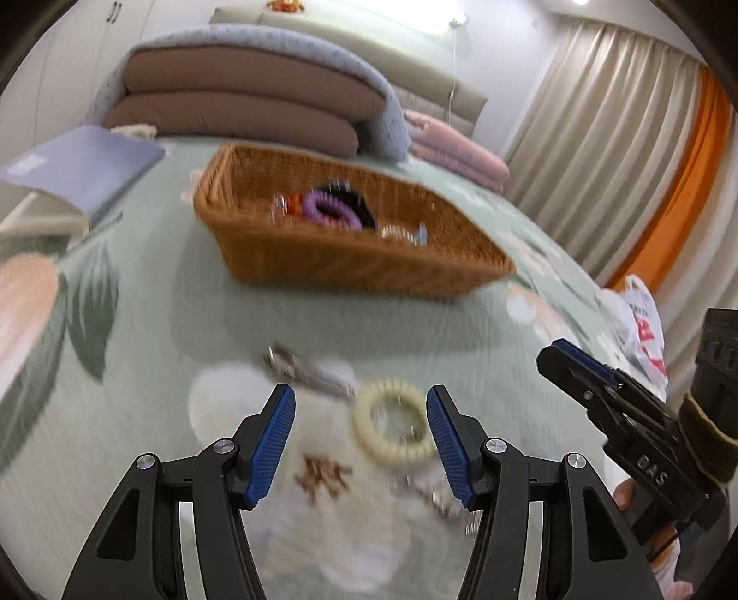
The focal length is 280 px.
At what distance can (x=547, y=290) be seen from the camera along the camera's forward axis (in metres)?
0.457

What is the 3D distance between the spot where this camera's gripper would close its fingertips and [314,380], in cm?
4.0

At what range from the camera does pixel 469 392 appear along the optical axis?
19.8 centimetres

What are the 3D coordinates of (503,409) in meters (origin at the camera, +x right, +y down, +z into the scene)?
(0.110, 0.073, 0.196)

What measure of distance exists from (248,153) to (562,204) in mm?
1993

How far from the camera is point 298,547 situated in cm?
9.2

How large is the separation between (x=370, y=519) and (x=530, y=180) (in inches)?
90.93

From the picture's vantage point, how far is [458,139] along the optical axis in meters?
1.132

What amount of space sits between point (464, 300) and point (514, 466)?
9.77 inches

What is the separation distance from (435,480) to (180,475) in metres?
0.131

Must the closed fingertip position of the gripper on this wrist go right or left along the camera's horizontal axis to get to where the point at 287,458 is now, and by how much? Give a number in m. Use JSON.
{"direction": "left", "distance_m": 0.036}

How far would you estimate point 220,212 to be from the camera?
133 millimetres

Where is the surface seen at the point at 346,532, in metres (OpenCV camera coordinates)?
(-0.008, 0.100, 0.104)

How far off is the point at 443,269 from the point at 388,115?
0.607 metres

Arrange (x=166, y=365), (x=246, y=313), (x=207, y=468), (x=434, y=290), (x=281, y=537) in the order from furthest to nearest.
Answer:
(x=434, y=290)
(x=246, y=313)
(x=166, y=365)
(x=281, y=537)
(x=207, y=468)

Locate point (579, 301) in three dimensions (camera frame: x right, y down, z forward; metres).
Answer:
(0.520, -0.035, 0.540)

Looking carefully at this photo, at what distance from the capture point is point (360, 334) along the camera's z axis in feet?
0.657

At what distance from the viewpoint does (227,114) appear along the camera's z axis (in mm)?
429

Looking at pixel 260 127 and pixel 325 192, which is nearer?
pixel 325 192

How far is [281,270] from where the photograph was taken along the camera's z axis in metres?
0.186

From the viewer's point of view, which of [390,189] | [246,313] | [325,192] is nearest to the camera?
[246,313]

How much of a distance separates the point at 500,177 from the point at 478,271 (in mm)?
1477

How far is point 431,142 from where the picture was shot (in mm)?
1122

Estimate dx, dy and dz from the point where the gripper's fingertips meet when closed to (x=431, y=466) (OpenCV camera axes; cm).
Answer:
(3.9, 5.2, 1.5)

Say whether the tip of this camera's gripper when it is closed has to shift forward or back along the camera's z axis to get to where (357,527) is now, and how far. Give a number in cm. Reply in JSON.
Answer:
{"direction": "back", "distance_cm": 2.3}

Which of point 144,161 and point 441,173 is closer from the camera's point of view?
point 144,161

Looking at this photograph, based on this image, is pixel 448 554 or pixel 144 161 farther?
pixel 144 161
